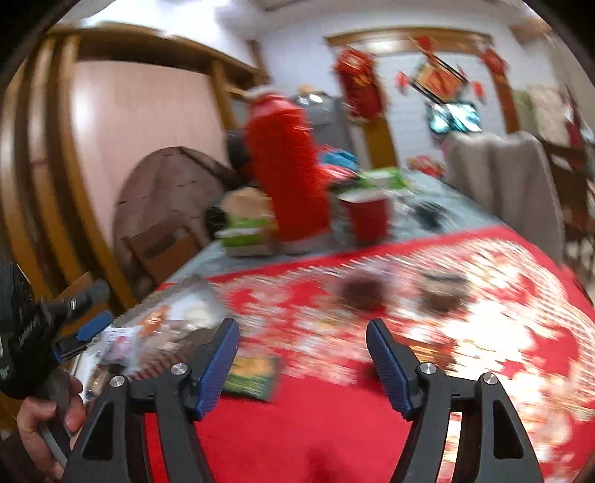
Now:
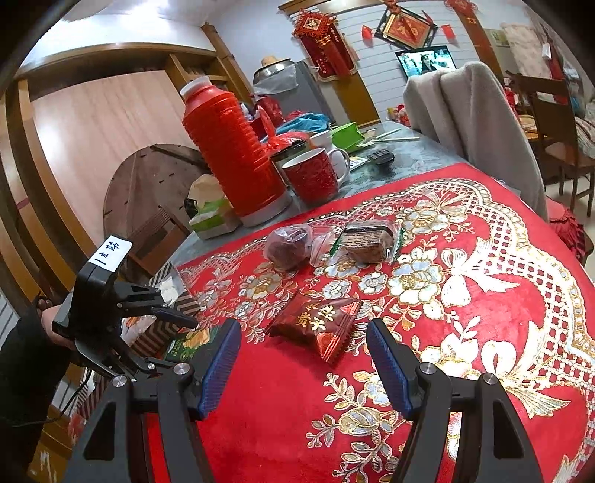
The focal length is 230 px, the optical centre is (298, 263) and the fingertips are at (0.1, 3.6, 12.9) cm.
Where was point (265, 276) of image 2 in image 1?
[328, 310]
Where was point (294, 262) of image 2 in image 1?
[369, 300]
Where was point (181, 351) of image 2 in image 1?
[235, 380]
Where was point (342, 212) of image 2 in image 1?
[400, 256]
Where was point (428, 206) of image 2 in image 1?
[484, 263]
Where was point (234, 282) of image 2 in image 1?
[286, 310]
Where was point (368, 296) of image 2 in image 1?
[452, 339]
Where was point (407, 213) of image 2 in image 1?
[467, 267]
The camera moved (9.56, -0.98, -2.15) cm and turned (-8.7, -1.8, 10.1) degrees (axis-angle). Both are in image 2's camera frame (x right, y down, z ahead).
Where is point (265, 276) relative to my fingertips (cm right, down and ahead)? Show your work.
In image 1: (328, 310)
Lens distortion: small
With the camera's turn undone = (328, 310) rotated by (8.7, 1.8, -10.1) degrees = (339, 268)
Shift in x = 339 - 265 = 74 px
Pixels from centre = 339 - 298 = 41 px
Depth = (focal length * move right - pixels from centre * move ahead) / shift = (230 * 9.56 - 41 * (-2.15)) / 74 = (2198.8 - (-88.15)) / 74 = 2286.95 / 74 = 30.9 cm
Right of the camera ~ -4.6 cm
Down from the camera ~ 1.7 cm
Offset = (right, down, depth) - fingertips = (-4.6, 1.7, 30.9) - (0.1, 3.6, 12.9) = (-4.7, -1.9, 18.0) cm
Would the fingertips close on that exact spot? no
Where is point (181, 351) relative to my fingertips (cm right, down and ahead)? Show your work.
In image 1: (235, 380)
Lens distortion: too large to triangulate
Depth ~ 23.5 cm
Right of the camera ~ -14.1 cm
Down from the camera ~ 10.5 cm
Offset = (right, down, depth) - fingertips = (-14.1, 10.5, 23.5) - (0.1, 3.6, 12.9) = (-14.2, 6.9, 10.6) cm
Would the fingertips close on that exact spot? no
